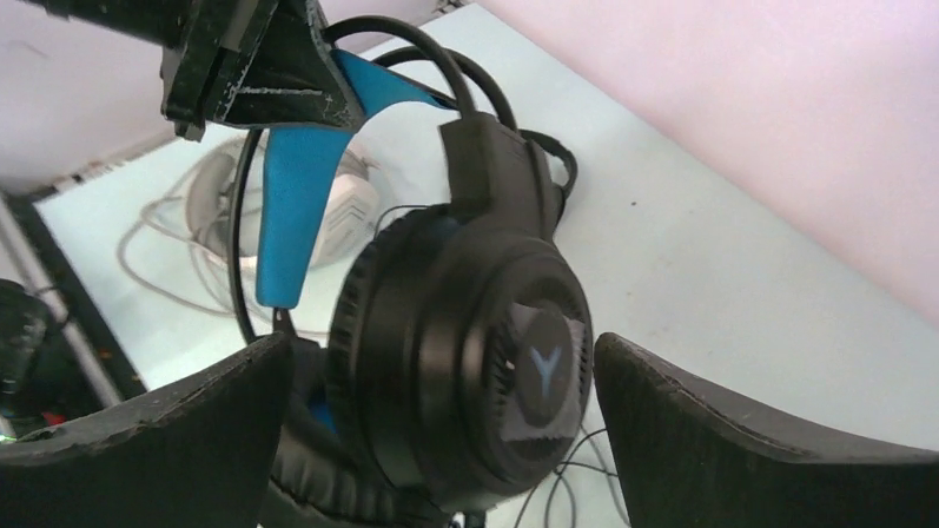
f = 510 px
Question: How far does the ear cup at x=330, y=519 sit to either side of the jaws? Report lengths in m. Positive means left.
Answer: 0.03

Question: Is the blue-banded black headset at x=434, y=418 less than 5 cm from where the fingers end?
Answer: Yes.

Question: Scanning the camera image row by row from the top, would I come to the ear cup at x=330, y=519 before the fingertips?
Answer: No.

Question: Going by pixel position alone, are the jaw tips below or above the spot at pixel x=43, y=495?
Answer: Above.

